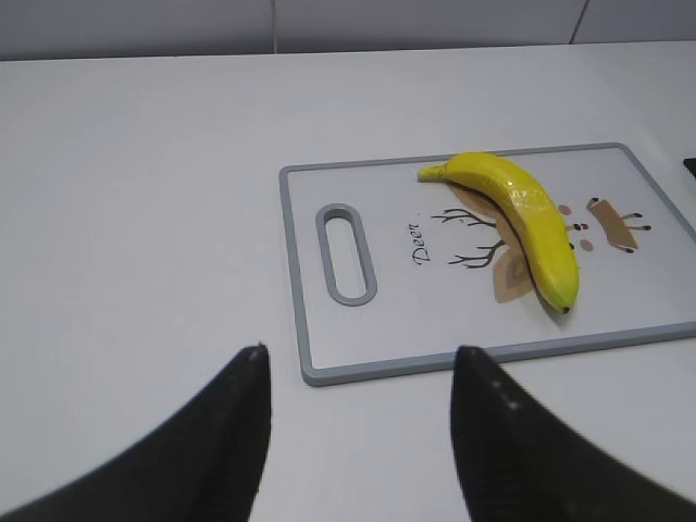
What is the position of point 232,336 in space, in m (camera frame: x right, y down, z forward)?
(-0.087, 0.067, 0.393)

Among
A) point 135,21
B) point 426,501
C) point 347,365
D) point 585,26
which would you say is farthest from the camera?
point 585,26

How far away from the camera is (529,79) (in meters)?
0.632

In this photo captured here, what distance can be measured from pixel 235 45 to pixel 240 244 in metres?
0.328

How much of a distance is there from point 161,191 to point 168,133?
0.088 m

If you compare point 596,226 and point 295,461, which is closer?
point 295,461

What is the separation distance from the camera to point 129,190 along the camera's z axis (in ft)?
1.603

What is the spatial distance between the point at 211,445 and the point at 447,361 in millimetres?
319

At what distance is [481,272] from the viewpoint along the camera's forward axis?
43.5 centimetres

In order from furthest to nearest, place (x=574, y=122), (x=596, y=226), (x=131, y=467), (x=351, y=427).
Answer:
(x=574, y=122) > (x=596, y=226) > (x=351, y=427) > (x=131, y=467)

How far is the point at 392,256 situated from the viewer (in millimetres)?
444

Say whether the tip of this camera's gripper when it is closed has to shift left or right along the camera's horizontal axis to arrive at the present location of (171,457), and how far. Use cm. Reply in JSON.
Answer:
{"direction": "left", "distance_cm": 2.7}

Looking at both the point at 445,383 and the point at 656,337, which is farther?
the point at 656,337

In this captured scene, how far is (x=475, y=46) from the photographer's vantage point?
69.8cm

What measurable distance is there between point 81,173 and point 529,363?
0.426m

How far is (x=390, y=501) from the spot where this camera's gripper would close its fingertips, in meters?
0.238

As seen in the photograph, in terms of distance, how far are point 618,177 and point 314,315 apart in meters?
0.328

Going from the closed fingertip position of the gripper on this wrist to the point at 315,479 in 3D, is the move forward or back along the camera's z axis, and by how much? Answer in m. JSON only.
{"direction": "forward", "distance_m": 0.211}

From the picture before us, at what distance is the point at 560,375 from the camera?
382 mm

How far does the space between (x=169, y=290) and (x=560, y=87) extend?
488 mm

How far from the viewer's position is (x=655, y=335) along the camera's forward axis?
403 millimetres

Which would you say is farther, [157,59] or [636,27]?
[636,27]

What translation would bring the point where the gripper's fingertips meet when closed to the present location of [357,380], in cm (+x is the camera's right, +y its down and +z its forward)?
(0.2, 6.2, 25.4)

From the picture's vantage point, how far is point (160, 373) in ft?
1.221

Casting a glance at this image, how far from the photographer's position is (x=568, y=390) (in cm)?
37.5

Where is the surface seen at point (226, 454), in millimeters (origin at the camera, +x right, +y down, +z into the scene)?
(-20, 33, 86)

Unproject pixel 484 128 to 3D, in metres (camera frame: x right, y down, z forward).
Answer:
(0.142, -0.124, 0.567)
